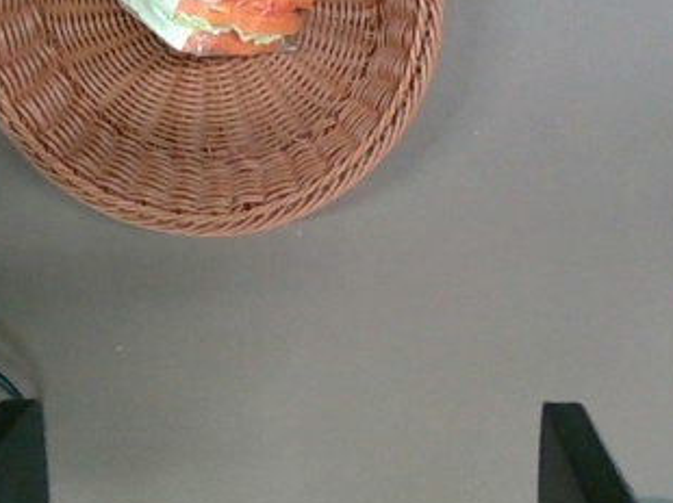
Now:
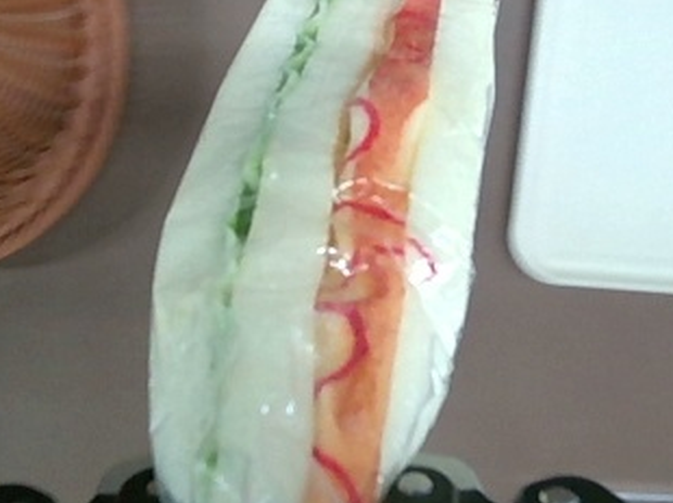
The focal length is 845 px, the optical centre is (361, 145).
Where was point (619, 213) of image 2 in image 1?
out of view
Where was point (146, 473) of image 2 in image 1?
on the gripper
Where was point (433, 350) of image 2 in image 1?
moved
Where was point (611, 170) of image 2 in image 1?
out of view
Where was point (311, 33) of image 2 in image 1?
moved
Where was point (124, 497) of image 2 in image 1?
on the gripper
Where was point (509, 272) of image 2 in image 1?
out of view
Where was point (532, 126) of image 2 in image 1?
out of view
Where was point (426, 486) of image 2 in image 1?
on the gripper
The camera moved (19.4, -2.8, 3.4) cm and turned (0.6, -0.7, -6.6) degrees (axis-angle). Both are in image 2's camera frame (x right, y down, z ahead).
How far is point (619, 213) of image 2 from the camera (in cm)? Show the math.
In image 1: out of view, so can't triangulate
Depth ≈ 52.3 cm
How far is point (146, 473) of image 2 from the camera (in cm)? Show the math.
In image 1: it moves with the camera, so can't triangulate
Depth ≈ 11.9 cm
